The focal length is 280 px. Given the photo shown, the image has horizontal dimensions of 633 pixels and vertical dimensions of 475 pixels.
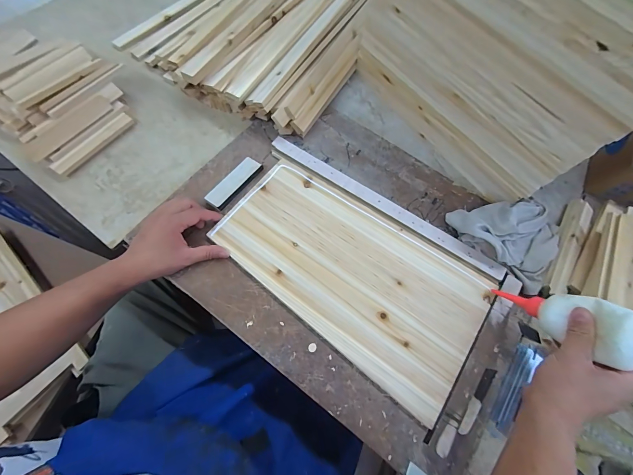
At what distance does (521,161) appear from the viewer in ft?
1.476

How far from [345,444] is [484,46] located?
2.055 ft

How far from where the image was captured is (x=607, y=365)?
0.317 metres

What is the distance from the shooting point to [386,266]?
457mm

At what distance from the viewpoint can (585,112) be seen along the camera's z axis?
35.4 cm

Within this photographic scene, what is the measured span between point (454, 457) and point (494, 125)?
0.482 meters

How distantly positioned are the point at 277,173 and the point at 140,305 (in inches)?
14.45

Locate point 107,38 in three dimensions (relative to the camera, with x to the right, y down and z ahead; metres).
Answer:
(-0.457, -0.435, 0.622)

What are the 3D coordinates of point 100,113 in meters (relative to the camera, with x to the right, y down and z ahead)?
(-0.393, -0.226, 0.517)

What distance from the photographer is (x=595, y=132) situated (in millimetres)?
357

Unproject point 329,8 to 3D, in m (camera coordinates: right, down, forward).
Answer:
(0.027, -0.489, 0.607)

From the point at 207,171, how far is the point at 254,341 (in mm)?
310

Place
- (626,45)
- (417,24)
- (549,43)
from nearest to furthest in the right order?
(626,45) → (549,43) → (417,24)

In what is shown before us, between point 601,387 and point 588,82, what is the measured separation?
34.1cm

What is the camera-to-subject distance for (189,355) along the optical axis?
0.512 metres

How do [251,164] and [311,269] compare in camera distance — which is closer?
[311,269]

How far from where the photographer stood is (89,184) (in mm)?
497

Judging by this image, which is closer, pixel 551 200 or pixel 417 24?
pixel 417 24

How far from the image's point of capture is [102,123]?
0.521m

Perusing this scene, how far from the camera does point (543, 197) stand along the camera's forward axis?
55.0 centimetres

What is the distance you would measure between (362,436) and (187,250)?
1.167ft

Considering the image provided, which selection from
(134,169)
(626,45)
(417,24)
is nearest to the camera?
(626,45)

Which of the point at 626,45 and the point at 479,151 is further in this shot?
the point at 479,151
